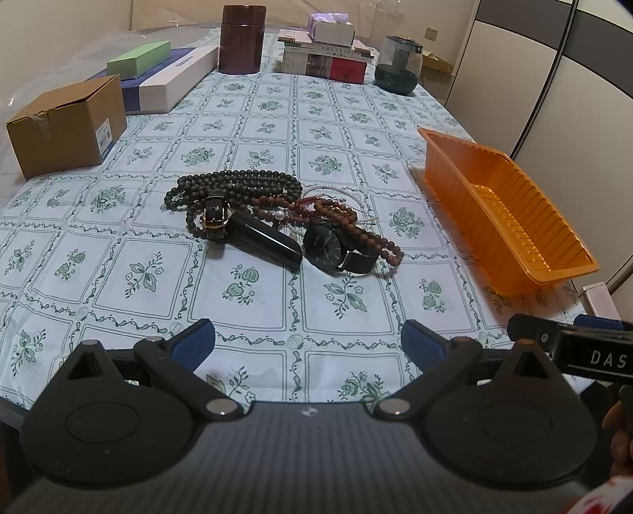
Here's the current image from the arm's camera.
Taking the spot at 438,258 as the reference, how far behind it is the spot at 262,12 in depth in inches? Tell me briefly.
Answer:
Estimated 9.8 in.
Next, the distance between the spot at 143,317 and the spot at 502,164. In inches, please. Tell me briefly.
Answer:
Roughly 21.0 in.
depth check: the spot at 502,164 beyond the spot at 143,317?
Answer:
yep
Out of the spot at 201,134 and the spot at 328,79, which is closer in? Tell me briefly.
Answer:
The nearer one is the spot at 201,134.
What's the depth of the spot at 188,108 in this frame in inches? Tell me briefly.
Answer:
I'd say 17.8 in.
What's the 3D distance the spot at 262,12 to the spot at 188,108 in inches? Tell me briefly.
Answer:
Roughly 13.7 in.
